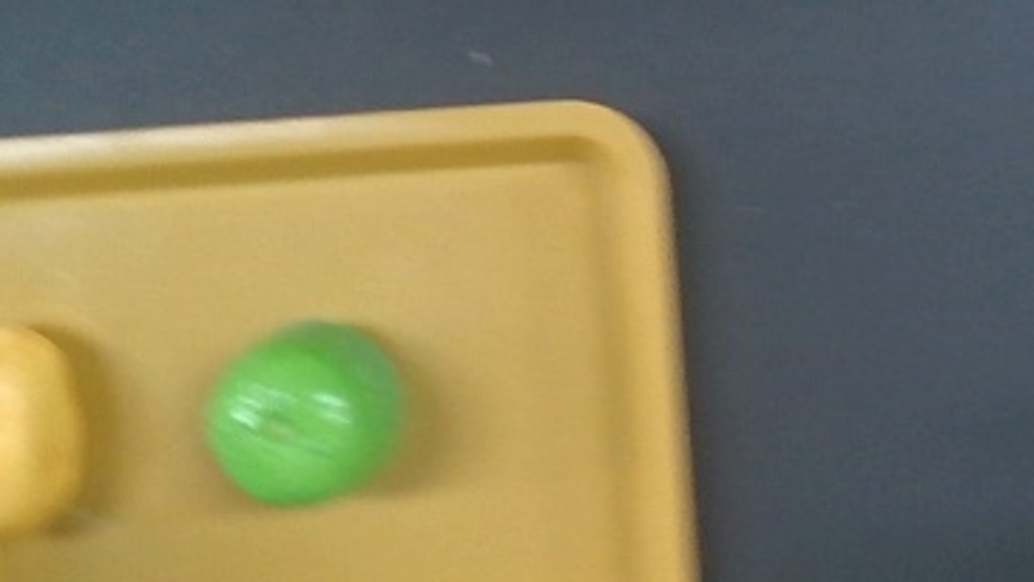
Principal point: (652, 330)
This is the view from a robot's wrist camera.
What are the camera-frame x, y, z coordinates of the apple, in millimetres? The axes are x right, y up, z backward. (-135, -33, -431)
